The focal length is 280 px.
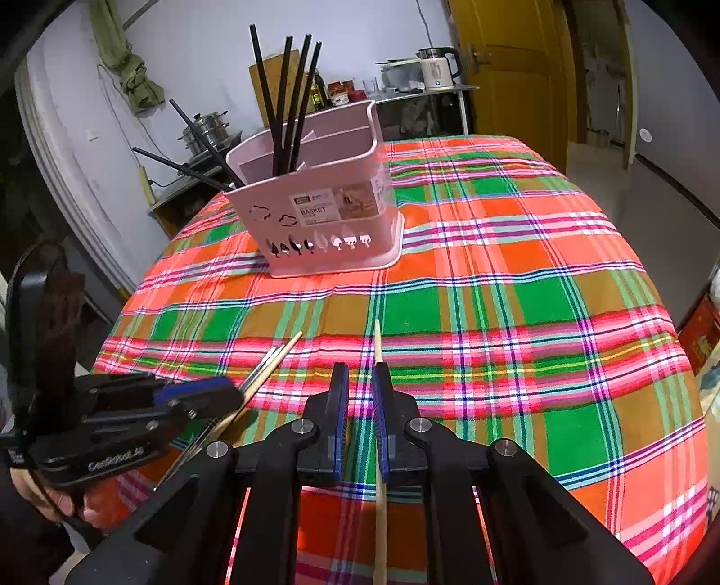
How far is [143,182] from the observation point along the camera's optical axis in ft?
3.430

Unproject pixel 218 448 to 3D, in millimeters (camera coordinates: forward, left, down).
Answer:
(64, 40, 42)

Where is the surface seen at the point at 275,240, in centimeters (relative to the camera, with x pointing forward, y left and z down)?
(26.2, 8.1, -6.1)

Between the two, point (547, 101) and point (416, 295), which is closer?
point (416, 295)

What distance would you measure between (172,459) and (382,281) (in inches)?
9.85

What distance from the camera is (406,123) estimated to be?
4.540 ft

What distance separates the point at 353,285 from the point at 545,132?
1952mm

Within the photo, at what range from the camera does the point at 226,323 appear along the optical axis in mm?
267

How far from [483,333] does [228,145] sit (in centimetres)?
141.4

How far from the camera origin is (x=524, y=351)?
0.534 feet

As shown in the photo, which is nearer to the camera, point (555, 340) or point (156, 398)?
point (156, 398)

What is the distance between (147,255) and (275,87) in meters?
1.179

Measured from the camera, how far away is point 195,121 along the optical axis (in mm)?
1037

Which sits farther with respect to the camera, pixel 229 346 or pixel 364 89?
pixel 364 89

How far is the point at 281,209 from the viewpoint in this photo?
0.755ft

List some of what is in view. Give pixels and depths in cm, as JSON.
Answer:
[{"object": "lone wooden chopstick", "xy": [378, 342], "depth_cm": 20.1}]

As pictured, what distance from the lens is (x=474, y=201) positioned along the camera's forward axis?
0.287m

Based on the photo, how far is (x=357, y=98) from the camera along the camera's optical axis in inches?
49.35
